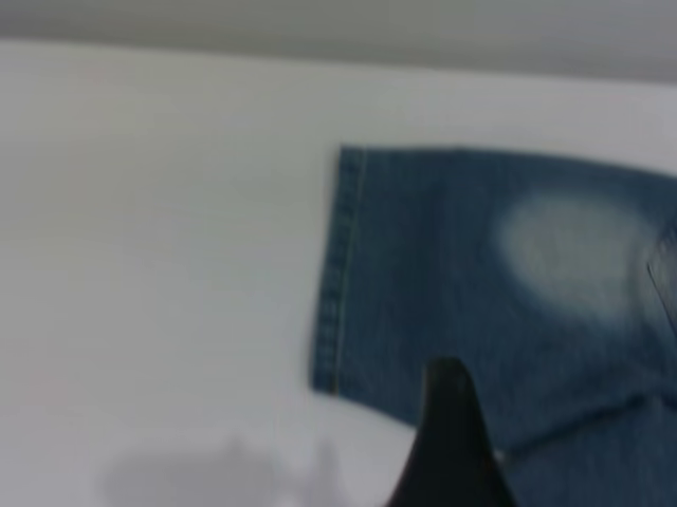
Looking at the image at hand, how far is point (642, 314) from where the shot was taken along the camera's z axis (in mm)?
447

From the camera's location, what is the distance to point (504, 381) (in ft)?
1.380

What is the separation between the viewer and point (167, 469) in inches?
14.88

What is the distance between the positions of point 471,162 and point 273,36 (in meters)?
0.199

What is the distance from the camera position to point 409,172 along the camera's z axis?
0.482m

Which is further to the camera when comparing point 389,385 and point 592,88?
point 592,88

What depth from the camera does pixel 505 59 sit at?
1.927 feet

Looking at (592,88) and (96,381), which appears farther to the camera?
(592,88)

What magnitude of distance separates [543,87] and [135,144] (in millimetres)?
329

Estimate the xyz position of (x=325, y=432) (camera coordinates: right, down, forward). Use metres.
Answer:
(-0.012, 0.107, 0.403)

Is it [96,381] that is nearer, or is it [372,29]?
[96,381]

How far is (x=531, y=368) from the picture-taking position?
42.5 cm

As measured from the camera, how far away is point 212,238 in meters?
0.440

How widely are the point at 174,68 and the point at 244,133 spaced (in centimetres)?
7.5

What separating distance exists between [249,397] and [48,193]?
19.1 cm

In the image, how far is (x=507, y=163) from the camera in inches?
19.56

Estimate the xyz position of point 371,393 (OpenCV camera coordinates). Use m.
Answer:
(0.017, 0.085, 0.414)

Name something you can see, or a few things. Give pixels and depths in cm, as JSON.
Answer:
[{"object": "plain leg", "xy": [455, 265], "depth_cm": 45.2}]
